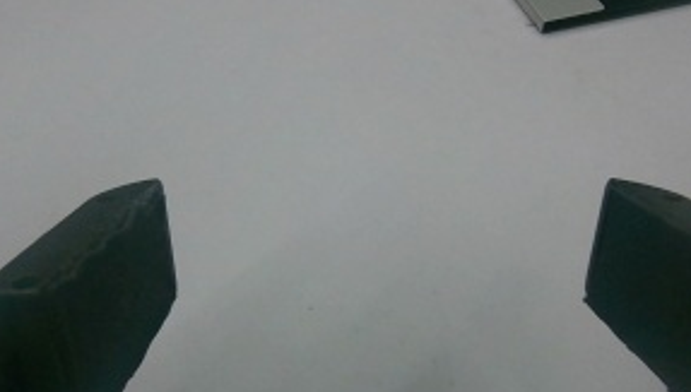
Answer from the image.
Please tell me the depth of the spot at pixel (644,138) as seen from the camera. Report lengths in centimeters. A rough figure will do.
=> around 20 centimeters
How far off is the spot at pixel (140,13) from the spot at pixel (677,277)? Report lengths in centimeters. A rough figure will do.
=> around 30 centimeters
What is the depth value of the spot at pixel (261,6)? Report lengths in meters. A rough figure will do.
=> around 0.29 meters
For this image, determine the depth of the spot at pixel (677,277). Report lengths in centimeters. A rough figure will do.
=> around 8 centimeters
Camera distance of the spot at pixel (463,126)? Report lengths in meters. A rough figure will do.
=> around 0.21 meters
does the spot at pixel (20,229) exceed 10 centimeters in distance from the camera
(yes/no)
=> yes
